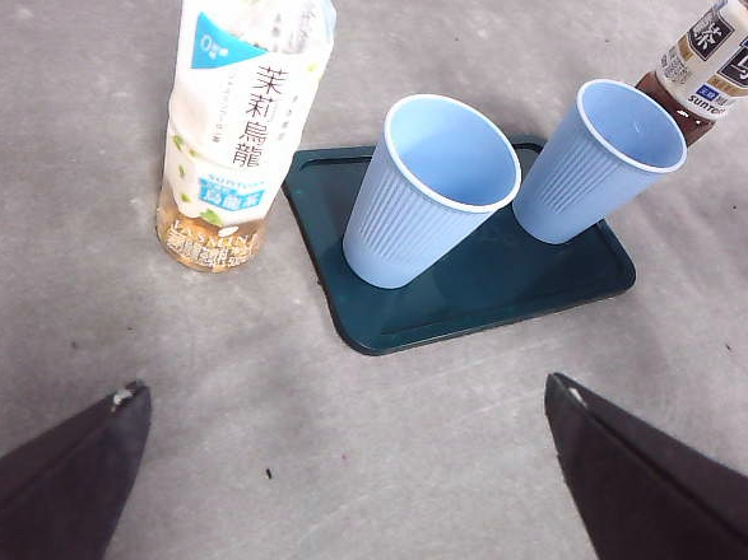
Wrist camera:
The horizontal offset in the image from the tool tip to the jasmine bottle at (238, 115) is 49 millimetres to the left.
